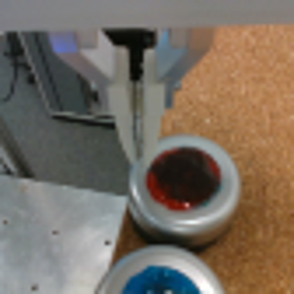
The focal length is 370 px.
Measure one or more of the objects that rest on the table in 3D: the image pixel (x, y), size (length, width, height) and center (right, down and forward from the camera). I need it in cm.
- round silver metal container: [197, 225]; [6.3, 6.1, 4.0]; [2.2, 3.1, 22.7] cm

